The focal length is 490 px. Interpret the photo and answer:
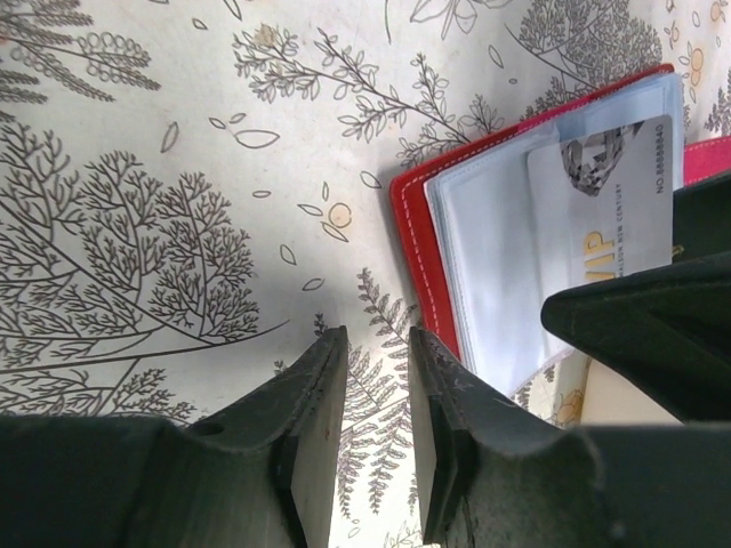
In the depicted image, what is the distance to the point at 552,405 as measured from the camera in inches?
8.80

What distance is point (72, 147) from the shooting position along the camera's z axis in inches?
4.19

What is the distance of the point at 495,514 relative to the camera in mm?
50

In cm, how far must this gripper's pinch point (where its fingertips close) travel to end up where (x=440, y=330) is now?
2.8

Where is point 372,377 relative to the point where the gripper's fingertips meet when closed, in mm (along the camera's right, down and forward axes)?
(-2, 14, 14)

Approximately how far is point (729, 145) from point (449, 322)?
195 millimetres

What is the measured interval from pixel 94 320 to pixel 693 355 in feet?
0.498

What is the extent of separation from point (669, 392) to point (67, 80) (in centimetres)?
16.9

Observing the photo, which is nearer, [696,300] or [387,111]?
[696,300]

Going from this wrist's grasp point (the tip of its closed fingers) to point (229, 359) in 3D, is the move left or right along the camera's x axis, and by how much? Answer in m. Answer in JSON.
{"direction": "left", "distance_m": 0.041}

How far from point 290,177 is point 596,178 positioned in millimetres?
109

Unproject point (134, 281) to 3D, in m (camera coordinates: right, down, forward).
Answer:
(-0.055, 0.002, 0.118)

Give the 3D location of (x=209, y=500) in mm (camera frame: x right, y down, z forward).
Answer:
(-14, 20, 44)

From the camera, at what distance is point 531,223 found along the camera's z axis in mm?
175

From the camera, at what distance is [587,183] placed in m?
0.172

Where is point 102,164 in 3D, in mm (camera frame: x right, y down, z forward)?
(-58, -24, 110)

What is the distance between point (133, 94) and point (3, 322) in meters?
0.056

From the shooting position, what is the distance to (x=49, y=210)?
10.7 centimetres

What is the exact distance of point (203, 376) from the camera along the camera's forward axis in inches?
5.22

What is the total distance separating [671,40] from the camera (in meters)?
0.212

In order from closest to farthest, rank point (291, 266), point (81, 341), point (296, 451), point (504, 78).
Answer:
point (296, 451) < point (81, 341) < point (291, 266) < point (504, 78)

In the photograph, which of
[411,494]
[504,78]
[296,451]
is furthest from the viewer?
[411,494]

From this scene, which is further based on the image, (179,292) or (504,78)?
(504,78)

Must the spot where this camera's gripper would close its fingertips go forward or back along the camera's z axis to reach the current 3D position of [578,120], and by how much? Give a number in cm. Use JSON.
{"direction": "forward", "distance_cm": 3.1}

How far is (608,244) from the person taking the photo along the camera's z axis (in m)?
0.178

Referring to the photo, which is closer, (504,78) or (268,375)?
(268,375)

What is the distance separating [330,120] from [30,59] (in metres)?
0.067
